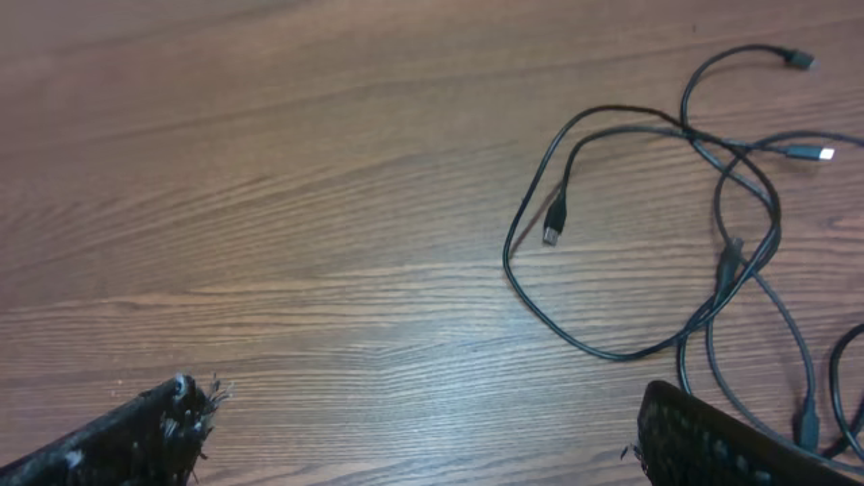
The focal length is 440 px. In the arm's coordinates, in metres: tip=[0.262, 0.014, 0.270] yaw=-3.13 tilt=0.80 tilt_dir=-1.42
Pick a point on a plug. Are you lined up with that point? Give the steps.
Plug: at (556, 215)
Spot straight below the gripper: (477, 407)
Gap right in the image ~ 0.076 m
Gap up in the image ~ 0.163 m
Image right, in the arm's axes = (cos(yaw), sin(yaw)) = (cos(-3.13), sin(-3.13)) = (-1.000, -0.012)
Image up, in the arm's axes = (-sin(yaw), cos(yaw)) = (0.012, -1.000)
Move = gap right * image right + gap up * image up = 0.076 * (-1.000, -0.012) + 0.163 * (0.012, -1.000) = (-0.074, -0.164) m
New position = tip + move = (0.262, 0.014) + (-0.074, -0.164) = (0.188, -0.150) m
Length of the move = sqrt((-0.074)**2 + (-0.164)**2) = 0.180 m
Lined up (within 0.02 m)? 0.180 >= 0.02, so no
